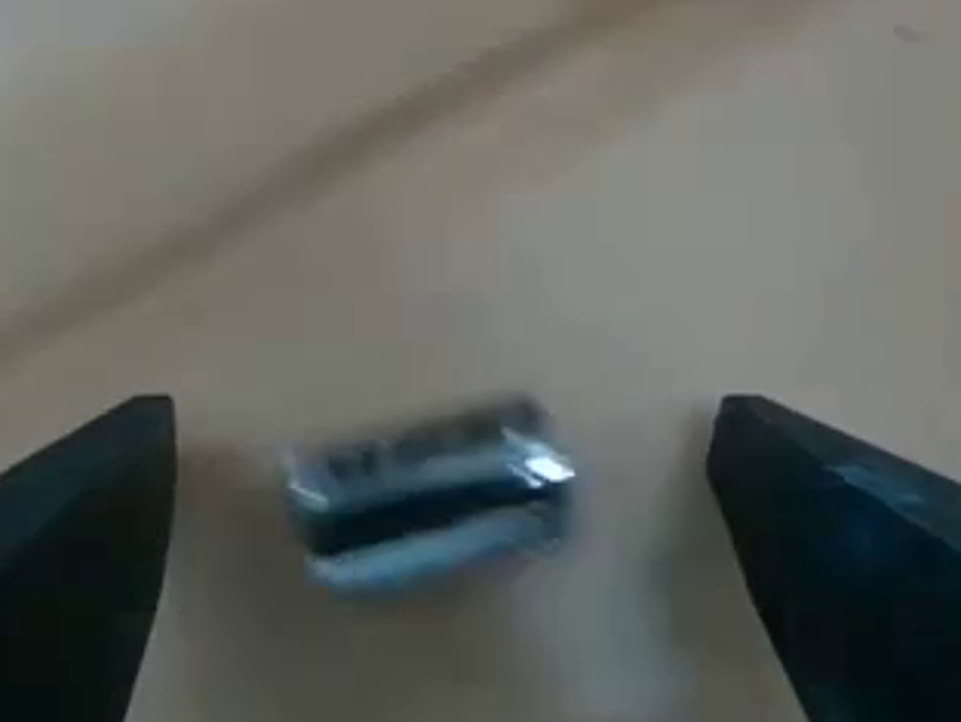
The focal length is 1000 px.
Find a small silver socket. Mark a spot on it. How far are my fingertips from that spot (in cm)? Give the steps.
Where the fingertips would meet: at (454, 439), depth ≈ 11.0 cm
Small silver socket: at (428, 490), depth ≈ 10.3 cm
Ahead = object depth − fingertip depth = 10.3 − 11.0 = -0.7 cm
Right of the fingertips ≈ -0.3 cm
Down from the fingertips ≈ 0.4 cm
Straight-line distance = √(ahead² + right² + down²) = √((-0.7)² + (-0.3)² + 0.4²) = 0.9 cm
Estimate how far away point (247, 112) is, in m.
0.120
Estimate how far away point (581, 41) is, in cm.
12.2
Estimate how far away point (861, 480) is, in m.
0.083
